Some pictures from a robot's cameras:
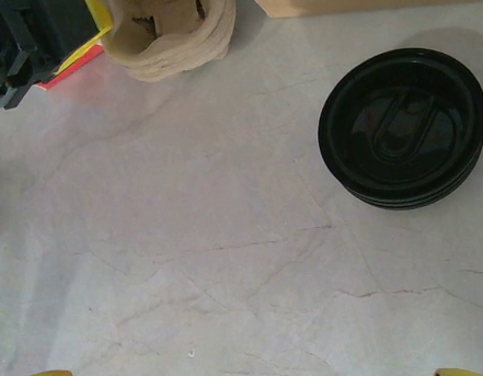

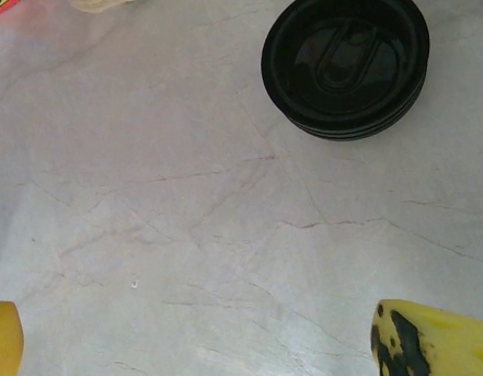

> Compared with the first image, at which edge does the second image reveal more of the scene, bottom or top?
bottom
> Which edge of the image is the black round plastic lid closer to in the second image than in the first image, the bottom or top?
top
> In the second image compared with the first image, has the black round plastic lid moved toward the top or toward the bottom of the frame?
toward the top
